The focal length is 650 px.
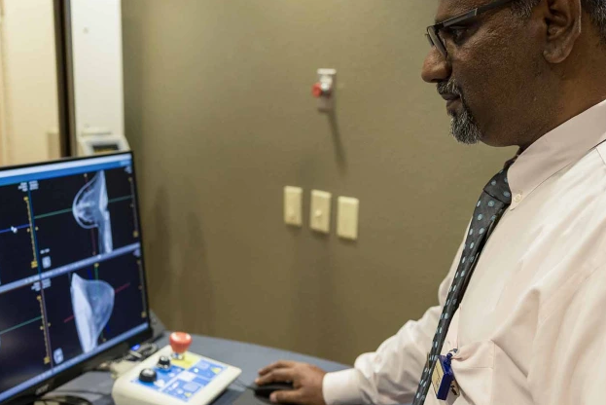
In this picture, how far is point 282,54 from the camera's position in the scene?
7.25ft

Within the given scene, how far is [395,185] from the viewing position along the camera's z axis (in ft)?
6.39

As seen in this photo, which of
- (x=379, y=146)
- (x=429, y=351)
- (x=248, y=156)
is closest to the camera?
(x=429, y=351)

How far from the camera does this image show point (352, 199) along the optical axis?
2.06 meters

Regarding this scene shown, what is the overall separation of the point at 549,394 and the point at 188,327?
2.13 metres

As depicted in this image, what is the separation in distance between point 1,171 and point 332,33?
1.25 meters

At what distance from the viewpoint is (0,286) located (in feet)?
3.45

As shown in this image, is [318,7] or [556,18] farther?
[318,7]

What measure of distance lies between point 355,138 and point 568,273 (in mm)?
1322

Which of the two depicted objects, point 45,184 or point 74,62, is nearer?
point 45,184

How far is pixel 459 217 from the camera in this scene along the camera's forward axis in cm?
181

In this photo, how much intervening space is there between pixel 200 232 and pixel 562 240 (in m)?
1.93

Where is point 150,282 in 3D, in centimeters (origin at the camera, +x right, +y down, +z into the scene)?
(-69, 36, 286)

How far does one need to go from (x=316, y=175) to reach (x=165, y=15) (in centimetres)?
97

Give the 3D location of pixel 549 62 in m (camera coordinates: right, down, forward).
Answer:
(0.34, -0.19, 0.91)

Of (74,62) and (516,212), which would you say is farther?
(74,62)

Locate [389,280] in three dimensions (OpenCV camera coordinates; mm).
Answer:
(267, 244, 1996)

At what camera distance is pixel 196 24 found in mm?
2473

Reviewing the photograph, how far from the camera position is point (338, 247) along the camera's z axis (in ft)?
6.97

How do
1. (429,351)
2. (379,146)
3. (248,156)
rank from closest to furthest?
1. (429,351)
2. (379,146)
3. (248,156)

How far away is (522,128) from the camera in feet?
3.18

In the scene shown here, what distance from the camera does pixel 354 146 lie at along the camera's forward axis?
2038 millimetres

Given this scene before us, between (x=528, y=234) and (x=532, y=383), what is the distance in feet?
0.71
